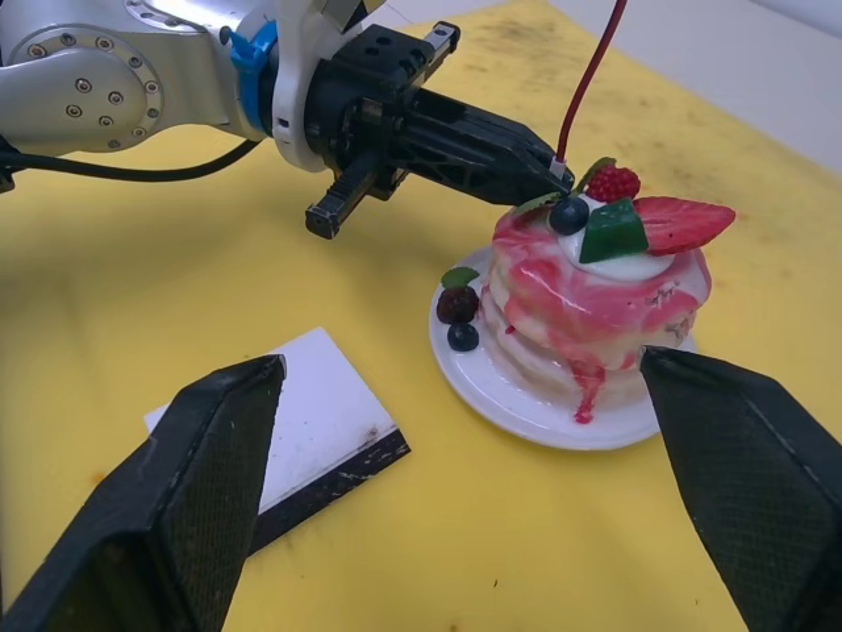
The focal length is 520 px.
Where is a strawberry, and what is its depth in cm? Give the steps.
Position in the image: (676, 224)
Edges: (644, 227), (733, 219)
Span in the image = √((733 - 644)² + (227 - 219)²) = 89 px
Real span ≈ 3.1 cm
Distance = focal length × real span / span in the image = 520 × 3.1 / 89 = 18.1 cm
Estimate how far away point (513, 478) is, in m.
0.214
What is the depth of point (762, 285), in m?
0.295
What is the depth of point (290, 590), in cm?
18.1
